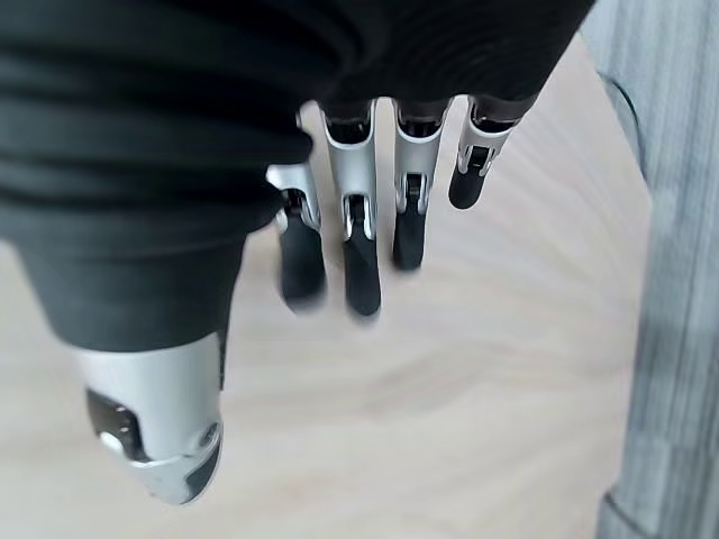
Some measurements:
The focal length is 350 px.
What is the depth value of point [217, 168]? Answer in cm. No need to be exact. About 5 centimeters from the camera.
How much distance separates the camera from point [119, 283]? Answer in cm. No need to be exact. Roughly 5 centimeters.
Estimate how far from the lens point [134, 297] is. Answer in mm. It's about 49 millimeters away.
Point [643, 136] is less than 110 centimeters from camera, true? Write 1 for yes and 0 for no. 1
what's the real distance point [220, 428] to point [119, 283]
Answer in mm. My estimate is 47 millimeters.
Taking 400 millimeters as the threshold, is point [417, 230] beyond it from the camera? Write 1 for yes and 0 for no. 0
